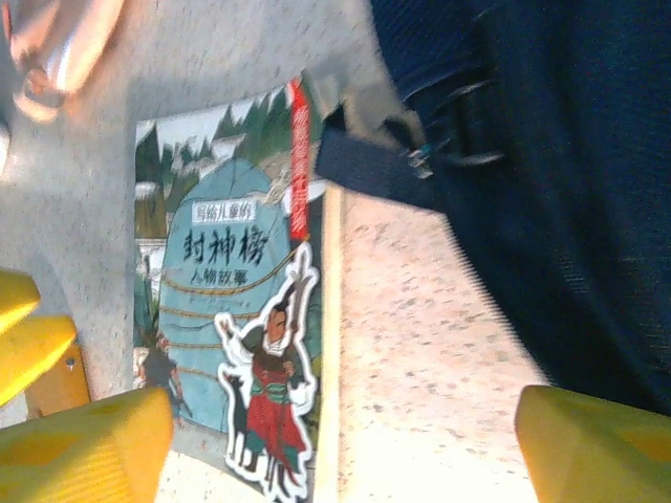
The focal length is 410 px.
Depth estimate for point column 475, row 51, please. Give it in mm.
Approximately 150mm.
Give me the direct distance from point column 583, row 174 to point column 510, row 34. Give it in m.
~0.054m
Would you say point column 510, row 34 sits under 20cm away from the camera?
yep
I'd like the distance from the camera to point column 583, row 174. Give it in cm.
Maybe 11.7cm.
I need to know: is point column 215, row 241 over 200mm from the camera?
yep
